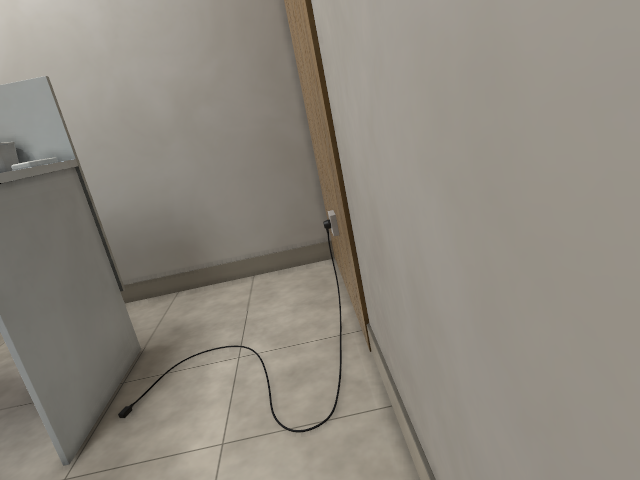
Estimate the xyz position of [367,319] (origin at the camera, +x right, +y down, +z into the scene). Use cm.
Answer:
(14.6, 24.4, 128.3)

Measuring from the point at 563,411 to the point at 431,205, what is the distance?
0.223 metres

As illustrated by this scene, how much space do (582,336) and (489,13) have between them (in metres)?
0.186

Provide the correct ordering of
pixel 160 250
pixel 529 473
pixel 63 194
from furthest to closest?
pixel 160 250 > pixel 63 194 > pixel 529 473

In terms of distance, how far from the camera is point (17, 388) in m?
1.539

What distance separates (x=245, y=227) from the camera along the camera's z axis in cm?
213.1

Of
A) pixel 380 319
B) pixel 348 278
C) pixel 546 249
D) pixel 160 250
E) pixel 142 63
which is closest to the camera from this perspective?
pixel 546 249

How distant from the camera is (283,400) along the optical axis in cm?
117.2

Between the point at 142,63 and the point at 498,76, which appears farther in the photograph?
the point at 142,63

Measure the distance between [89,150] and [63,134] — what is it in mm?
607

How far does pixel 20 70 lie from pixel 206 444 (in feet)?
5.965

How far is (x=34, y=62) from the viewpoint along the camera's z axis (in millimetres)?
1848

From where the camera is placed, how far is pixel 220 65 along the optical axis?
1914mm

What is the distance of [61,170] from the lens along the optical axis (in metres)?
1.349

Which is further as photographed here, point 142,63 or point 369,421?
point 142,63

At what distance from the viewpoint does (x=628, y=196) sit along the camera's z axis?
16.7cm

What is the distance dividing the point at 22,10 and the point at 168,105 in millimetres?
689

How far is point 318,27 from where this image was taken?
1.003 meters

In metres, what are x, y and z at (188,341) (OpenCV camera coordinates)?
(-0.512, 0.395, 1.628)

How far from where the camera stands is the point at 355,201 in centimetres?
100.7

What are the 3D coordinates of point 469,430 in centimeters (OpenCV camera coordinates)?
(16.4, 20.9, 46.0)

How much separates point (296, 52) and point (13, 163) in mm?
1124
